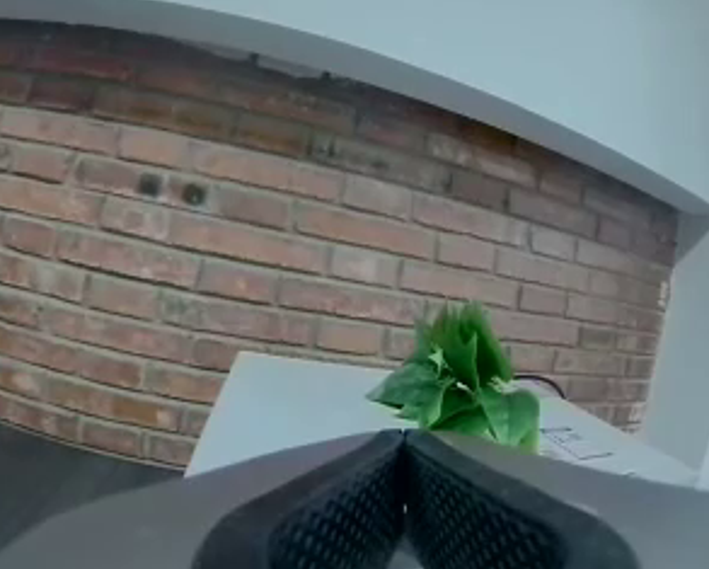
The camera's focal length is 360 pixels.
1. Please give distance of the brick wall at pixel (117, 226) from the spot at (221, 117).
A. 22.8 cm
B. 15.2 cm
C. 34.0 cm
A
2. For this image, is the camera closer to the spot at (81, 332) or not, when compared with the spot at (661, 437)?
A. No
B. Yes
B
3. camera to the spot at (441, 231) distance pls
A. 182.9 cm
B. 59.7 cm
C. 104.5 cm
B
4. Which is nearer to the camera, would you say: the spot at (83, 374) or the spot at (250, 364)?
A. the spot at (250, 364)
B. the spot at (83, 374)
A
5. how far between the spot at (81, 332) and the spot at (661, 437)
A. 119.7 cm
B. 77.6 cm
A
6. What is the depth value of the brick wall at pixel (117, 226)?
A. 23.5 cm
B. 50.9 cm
B
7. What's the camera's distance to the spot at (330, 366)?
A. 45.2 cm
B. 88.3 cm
A
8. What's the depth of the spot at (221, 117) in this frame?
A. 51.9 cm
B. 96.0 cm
A
